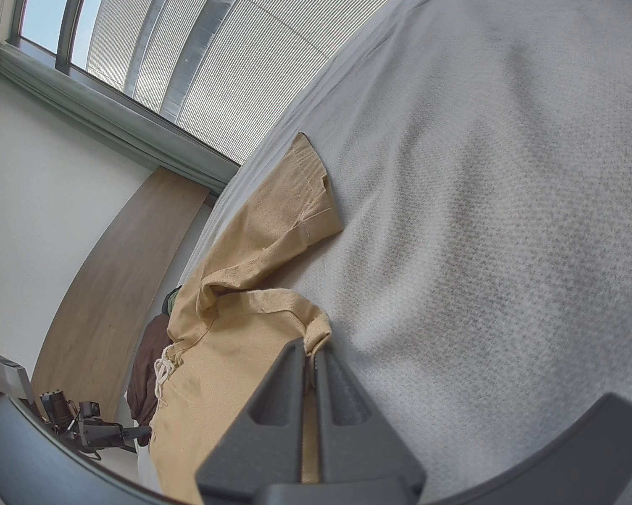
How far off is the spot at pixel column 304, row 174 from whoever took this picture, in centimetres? I'd estimate 19 centimetres.
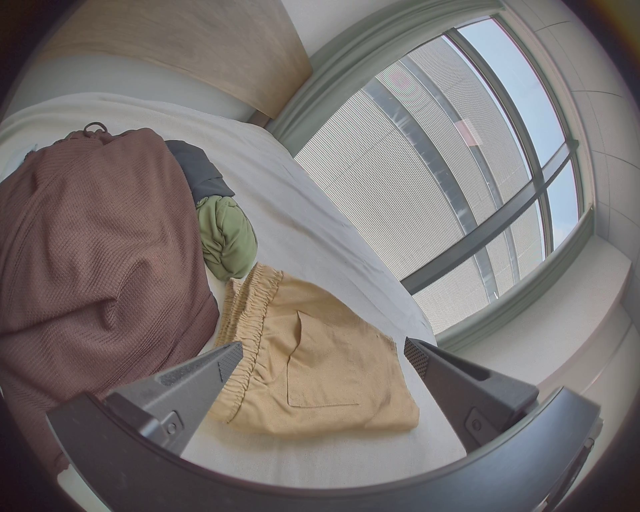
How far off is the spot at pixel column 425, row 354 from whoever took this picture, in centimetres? I'd estimate 7 centimetres.
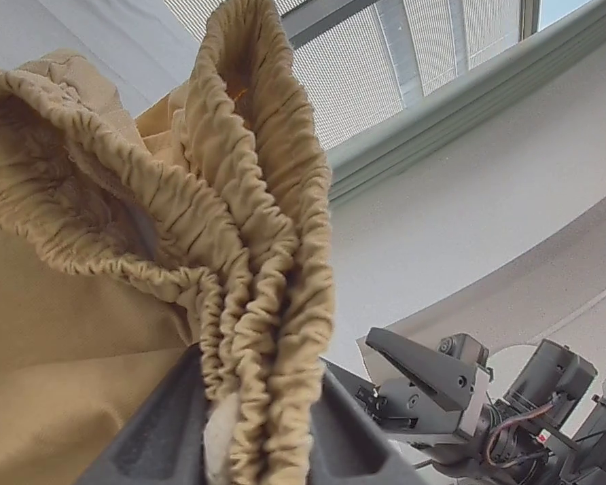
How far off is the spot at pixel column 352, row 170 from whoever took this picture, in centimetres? I'd estimate 193 centimetres.
